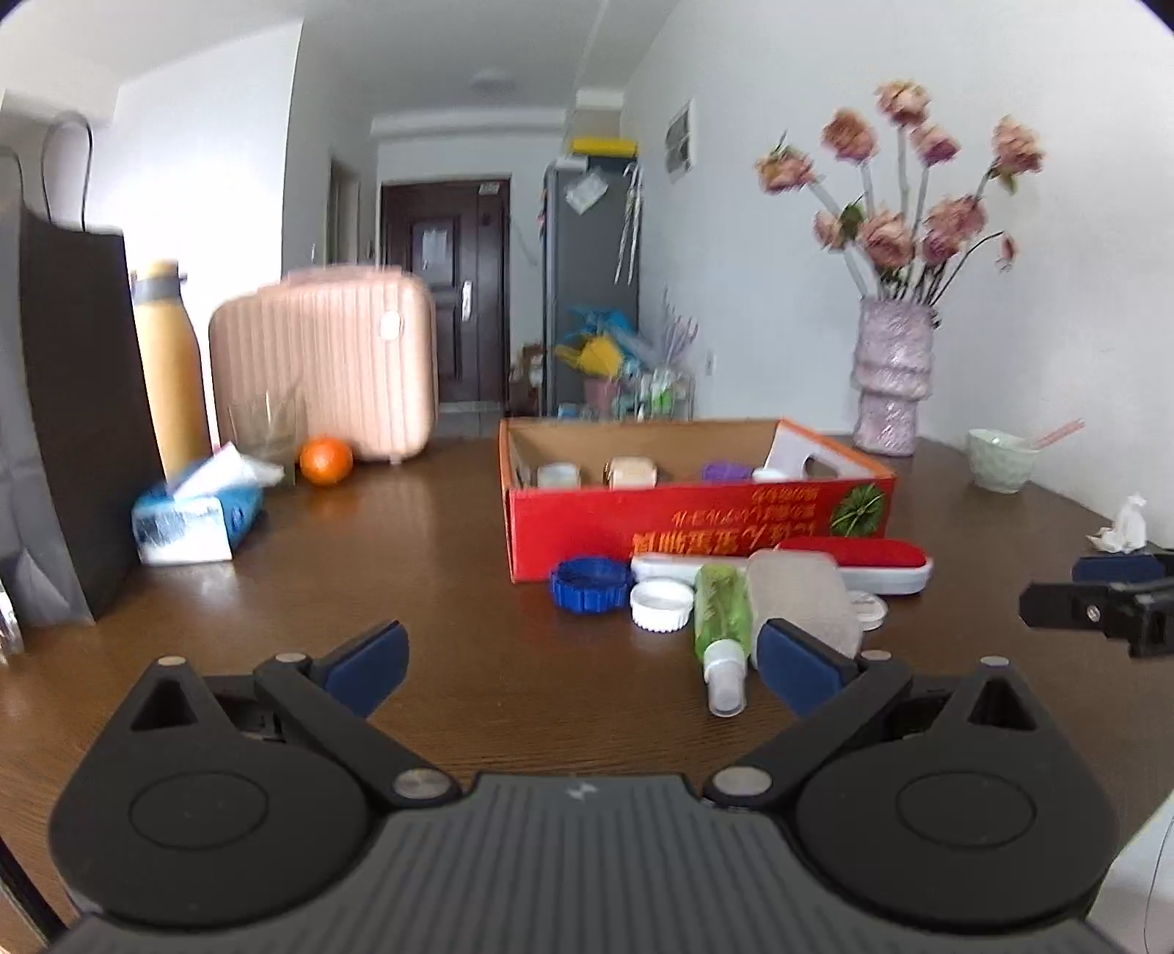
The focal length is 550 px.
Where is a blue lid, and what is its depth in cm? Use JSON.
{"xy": [591, 584], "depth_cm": 35.8}
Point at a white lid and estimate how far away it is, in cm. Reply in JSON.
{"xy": [661, 604], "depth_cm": 34.3}
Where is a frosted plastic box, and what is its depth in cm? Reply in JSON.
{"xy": [804, 602], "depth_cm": 29.3}
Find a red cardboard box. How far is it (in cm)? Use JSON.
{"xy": [690, 525], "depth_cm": 39.1}
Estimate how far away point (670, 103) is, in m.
2.231
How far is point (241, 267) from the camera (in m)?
2.278
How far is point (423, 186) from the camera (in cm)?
421.1
